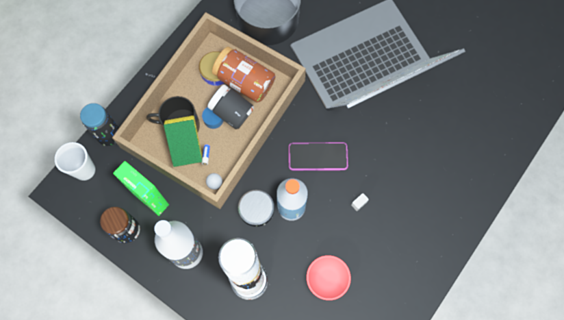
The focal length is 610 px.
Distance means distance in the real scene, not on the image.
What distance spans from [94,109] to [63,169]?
0.532 feet

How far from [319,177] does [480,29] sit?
0.603m

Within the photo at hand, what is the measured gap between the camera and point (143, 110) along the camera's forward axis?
150.2 centimetres

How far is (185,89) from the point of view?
1571 mm

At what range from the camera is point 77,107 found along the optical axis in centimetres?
223.4

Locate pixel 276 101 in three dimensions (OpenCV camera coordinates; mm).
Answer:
(-15, -150, 1560)

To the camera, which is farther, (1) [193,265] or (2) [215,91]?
(2) [215,91]

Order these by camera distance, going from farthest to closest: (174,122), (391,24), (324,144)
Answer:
(391,24) > (324,144) > (174,122)

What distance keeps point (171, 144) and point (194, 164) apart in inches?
4.18

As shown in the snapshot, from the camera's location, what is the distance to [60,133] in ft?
7.231

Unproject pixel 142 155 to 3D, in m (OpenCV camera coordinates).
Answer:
(-0.331, -0.011, 1.442)

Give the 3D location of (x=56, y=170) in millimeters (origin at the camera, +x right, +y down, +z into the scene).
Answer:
(-560, 27, 1509)

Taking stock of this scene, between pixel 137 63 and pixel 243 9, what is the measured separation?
785 millimetres

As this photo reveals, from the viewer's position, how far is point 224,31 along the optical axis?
5.127ft

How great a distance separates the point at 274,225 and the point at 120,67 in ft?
3.694

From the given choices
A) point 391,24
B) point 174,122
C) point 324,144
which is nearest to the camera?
point 174,122

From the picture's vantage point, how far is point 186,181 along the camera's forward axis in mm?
1422

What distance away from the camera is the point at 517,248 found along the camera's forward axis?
81.72 inches

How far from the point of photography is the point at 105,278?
204.9 cm

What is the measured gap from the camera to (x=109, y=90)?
225.5 centimetres

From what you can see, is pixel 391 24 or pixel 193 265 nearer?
pixel 193 265

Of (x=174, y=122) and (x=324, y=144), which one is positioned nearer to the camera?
(x=174, y=122)

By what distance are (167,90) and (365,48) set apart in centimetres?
53.0
